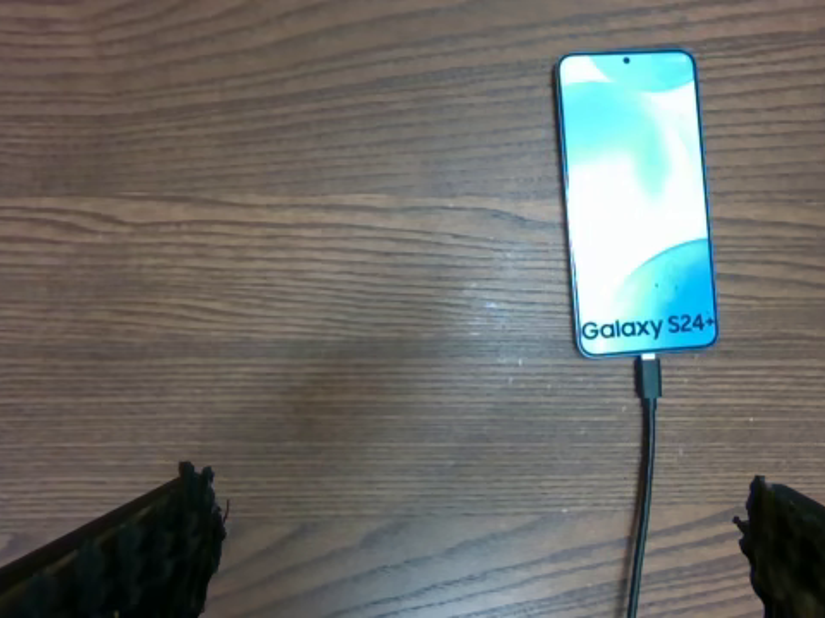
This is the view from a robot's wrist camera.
[request] the phone how wide
Use m.
[reply] 0.075 m
[request] What is the real-world size of the phone at its longest in m?
[reply] 0.157 m
[request] Tell me the distance from the camera to the phone. Use m.
[reply] 0.290 m
